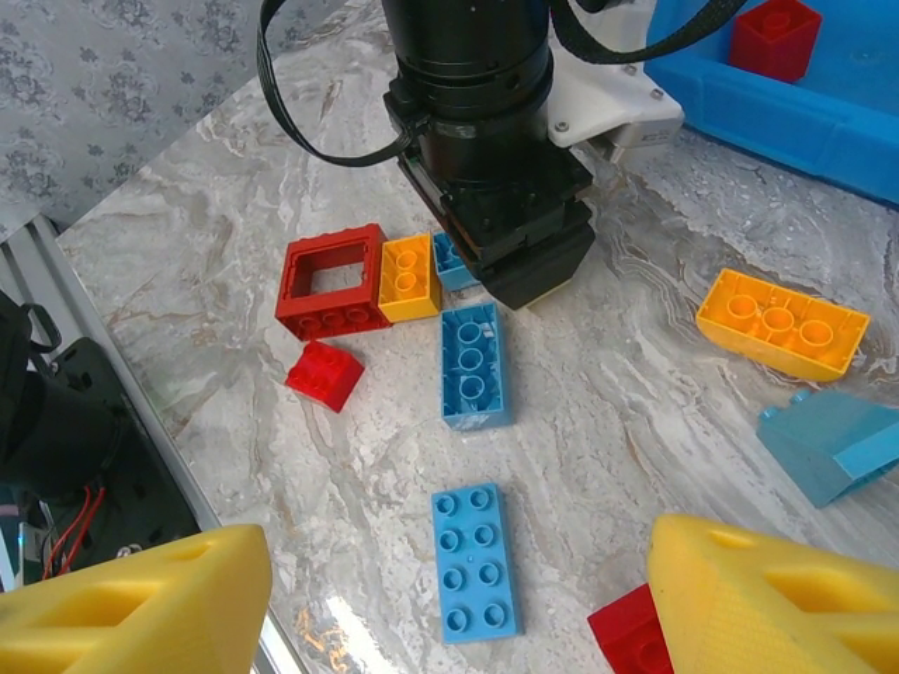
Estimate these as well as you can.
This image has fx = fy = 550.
Is the flat light blue lego at pixel (474, 562) left or right of the gripper, and by how much? Tell me briefly. Answer: Should be 0.9 centimeters right.
The gripper needs to line up with the long blue lego at pixel (474, 362); what side-to-side move does that take? Tell me briefly. Answer: It comes to 1.2 centimeters right.
What lateral offset separates the orange lego at pixel (778, 323) from the gripper's fingertips? Tell me briefly. Answer: Something like 14.9 centimeters right.
How far is it, along the gripper's heading, from the fingertips to the flat light blue lego at pixel (474, 562)? Tell me briefly. Answer: Around 10.5 centimeters forward.
Along the approach axis, how far is the small red lego at pixel (326, 375) ahead of the jaws? Tell me briefly. Answer: The small red lego at pixel (326, 375): 20.4 centimeters.
Work out how far the orange lego at pixel (778, 323) is from the camera's viewpoint. Tell me briefly. Answer: Roughly 24.8 centimeters.
Do I correct left or right to get aligned with the small red lego at pixel (326, 375)? Tell me briefly. Answer: Left, no doubt.
